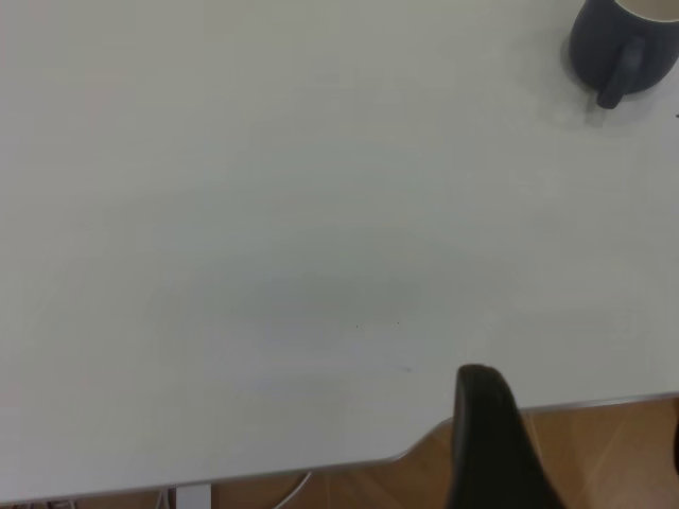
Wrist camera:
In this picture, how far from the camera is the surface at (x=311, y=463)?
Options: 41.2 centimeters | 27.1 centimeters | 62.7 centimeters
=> 41.2 centimeters
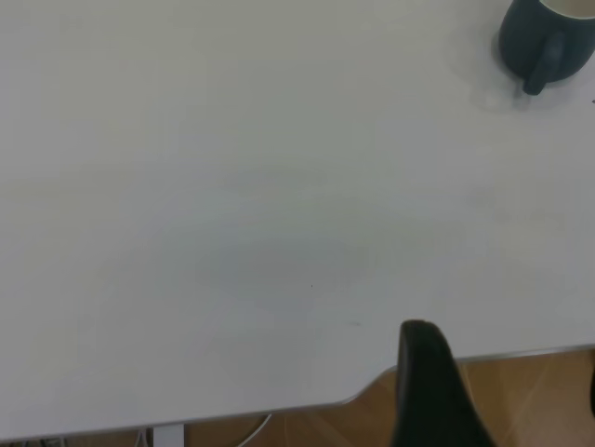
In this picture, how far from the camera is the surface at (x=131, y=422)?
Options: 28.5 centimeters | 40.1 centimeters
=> 40.1 centimeters
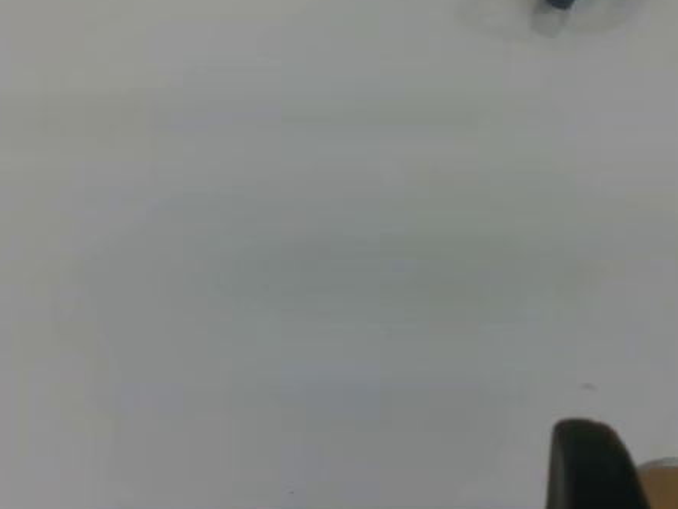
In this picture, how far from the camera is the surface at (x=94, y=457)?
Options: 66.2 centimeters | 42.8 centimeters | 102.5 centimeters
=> 42.8 centimeters
